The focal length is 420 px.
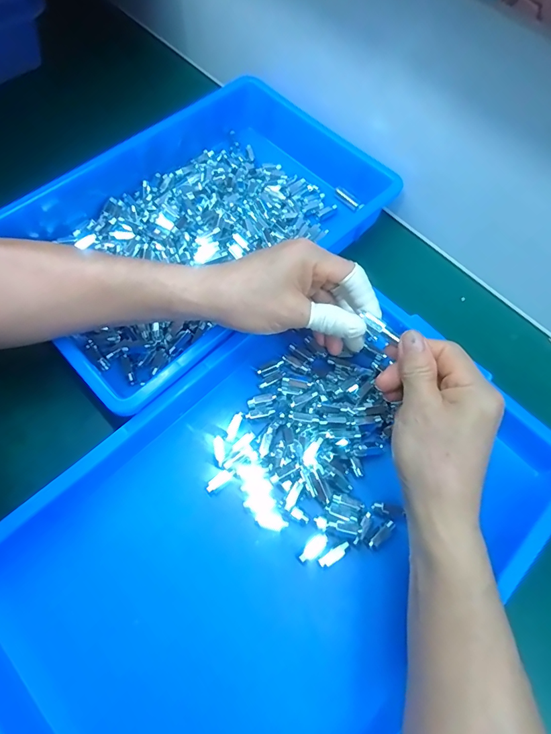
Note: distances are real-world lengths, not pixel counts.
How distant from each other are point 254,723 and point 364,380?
27.1 centimetres

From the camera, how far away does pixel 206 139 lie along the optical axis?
490mm

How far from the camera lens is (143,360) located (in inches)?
15.61

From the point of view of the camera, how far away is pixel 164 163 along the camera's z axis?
1.543 feet

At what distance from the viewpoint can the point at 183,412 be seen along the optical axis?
15.11 inches

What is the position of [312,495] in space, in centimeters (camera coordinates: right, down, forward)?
(3.1, 10.5, 35.8)

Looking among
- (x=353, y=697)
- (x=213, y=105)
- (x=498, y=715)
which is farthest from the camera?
(x=213, y=105)

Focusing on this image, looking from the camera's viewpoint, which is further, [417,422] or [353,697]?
[353,697]

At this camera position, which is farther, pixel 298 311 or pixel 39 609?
pixel 39 609

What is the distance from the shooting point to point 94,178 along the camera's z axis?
43.0 cm

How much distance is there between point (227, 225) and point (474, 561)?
360 millimetres

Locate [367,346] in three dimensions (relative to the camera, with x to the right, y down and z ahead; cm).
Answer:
(9.1, -2.2, 41.2)

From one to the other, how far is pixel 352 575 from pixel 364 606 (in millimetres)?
22

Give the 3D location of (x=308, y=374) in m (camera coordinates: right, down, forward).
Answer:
(0.032, 0.005, 0.401)

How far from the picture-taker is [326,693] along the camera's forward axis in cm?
32.0

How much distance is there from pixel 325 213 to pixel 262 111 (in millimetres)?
152

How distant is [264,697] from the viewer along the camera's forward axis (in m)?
0.33

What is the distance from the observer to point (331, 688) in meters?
0.32

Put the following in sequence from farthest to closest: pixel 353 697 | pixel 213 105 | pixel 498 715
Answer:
pixel 213 105
pixel 353 697
pixel 498 715

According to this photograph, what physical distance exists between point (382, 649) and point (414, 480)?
0.15 metres

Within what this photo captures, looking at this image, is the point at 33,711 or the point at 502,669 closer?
the point at 502,669

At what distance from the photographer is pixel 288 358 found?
0.41 meters

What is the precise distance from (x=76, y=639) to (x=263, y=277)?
31.5 centimetres
